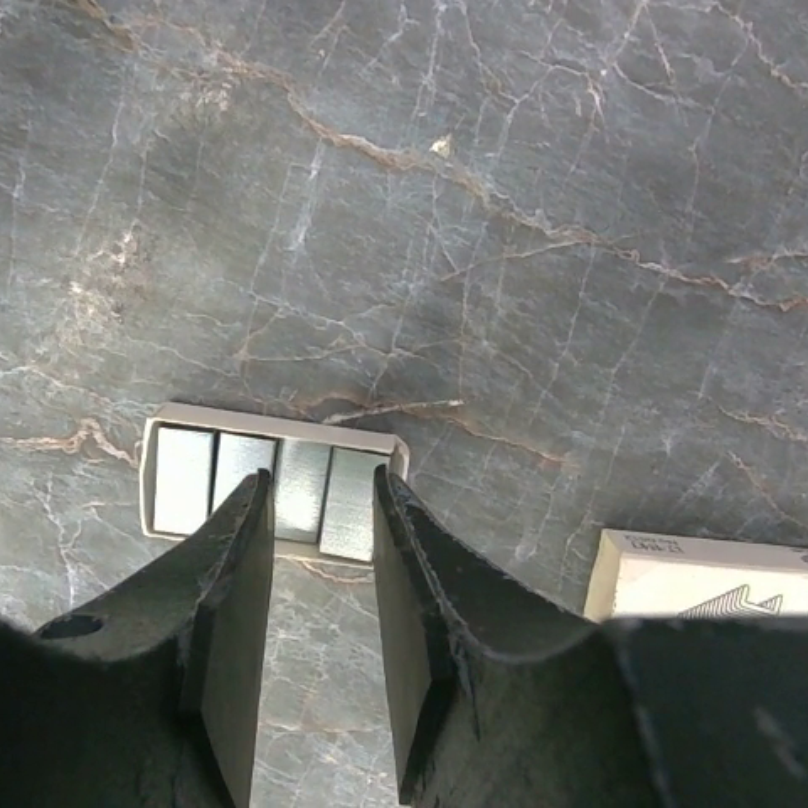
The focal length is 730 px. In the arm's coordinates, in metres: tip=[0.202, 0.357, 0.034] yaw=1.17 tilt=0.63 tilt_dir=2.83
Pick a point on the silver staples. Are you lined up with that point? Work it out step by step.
Silver staples: at (302, 487)
Going straight down, the gripper lands at: (326, 466)
Offset right in the picture ≈ -0.006 m
Offset up in the picture ≈ -0.005 m
Picture right, in the arm's axes = (cos(yaw), sin(yaw)) = (cos(1.17), sin(1.17)) = (0.390, 0.921)
Picture up, in the arm's axes = (-sin(yaw), cos(yaw)) = (-0.921, 0.390)
Move = offset right × picture right + offset up × picture up = -0.006 × (0.390, 0.921) + (-0.005) × (-0.921, 0.390) = (0.002, -0.007) m
Target = tip + move = (0.202, 0.357) + (0.002, -0.007) = (0.204, 0.350) m
Length of the move = √(0.002² + (-0.007)²) = 0.007 m
Lined up (within 0.02 m)? 0.007 < 0.02, so yes
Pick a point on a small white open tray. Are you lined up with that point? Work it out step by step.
Small white open tray: at (251, 423)
Going straight down, the gripper lands at: (326, 466)
Offset right in the picture ≈ -0.017 m
Offset up in the picture ≈ 0.009 m
Picture right, in the arm's axes = (cos(yaw), sin(yaw)) = (cos(1.17), sin(1.17)) = (0.390, 0.921)
Picture up, in the arm's axes = (-sin(yaw), cos(yaw)) = (-0.921, 0.390)
Move = offset right × picture right + offset up × picture up = -0.017 × (0.390, 0.921) + 0.009 × (-0.921, 0.390) = (-0.015, -0.012) m
Target = tip + move = (0.202, 0.357) + (-0.015, -0.012) = (0.187, 0.345) m
Length of the move = √((-0.015)² + (-0.012)²) = 0.019 m
Lined up (within 0.02 m)? 0.019 < 0.02, so yes
